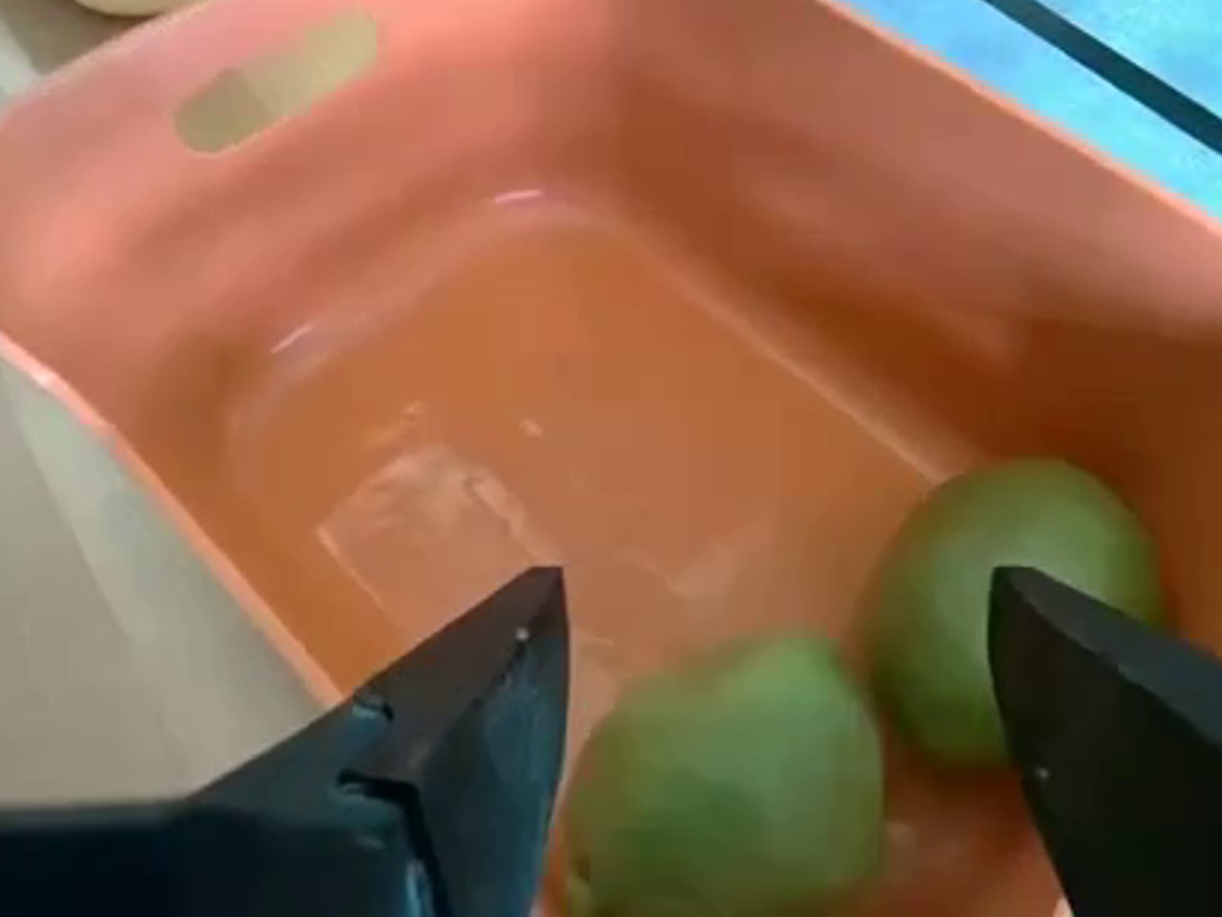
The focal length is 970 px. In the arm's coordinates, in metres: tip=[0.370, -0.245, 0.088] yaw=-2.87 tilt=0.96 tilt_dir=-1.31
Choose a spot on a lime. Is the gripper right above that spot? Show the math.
Lime: at (725, 787)
Spot straight below the gripper: (749, 746)
Error right in the picture ≈ -0.004 m
Error up in the picture ≈ -0.006 m
Picture right, in the arm's axes = (cos(yaw), sin(yaw)) = (cos(-2.87), sin(-2.87)) = (-0.963, -0.268)
Picture up, in the arm's axes = (-sin(yaw), cos(yaw)) = (0.268, -0.963)
Move = error right × picture right + error up × picture up = -0.004 × (-0.963, -0.268) + (-0.006) × (0.268, -0.963) = (0.002, 0.007) m
Goal = tip + move = (0.370, -0.245) + (0.002, 0.007) = (0.372, -0.238) m
Length of the move = √(0.002² + 0.007²) = 0.007 m
Lined up (within 0.02 m)? 0.007 < 0.02, so yes
